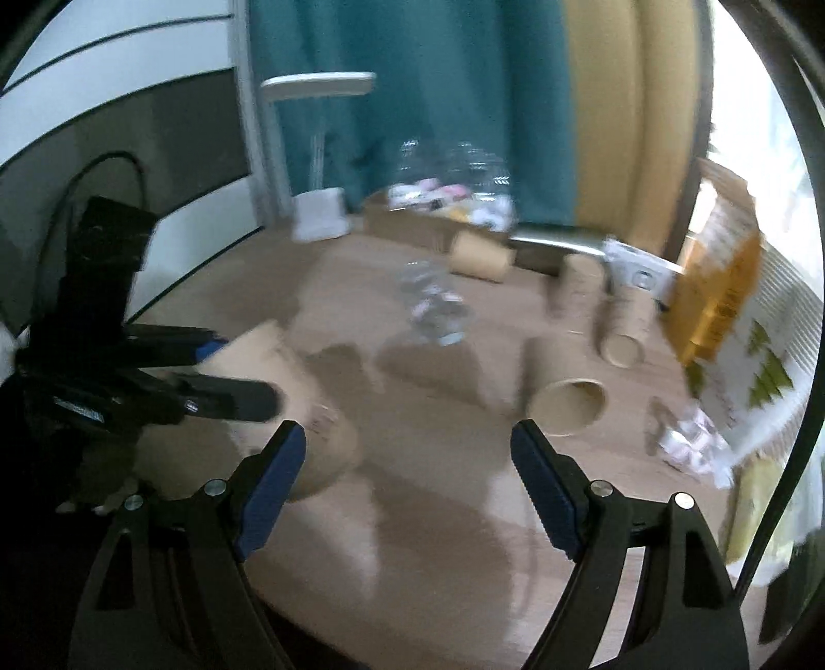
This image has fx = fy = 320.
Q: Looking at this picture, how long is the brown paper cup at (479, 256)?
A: 0.086 m
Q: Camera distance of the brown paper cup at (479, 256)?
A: 0.418 m
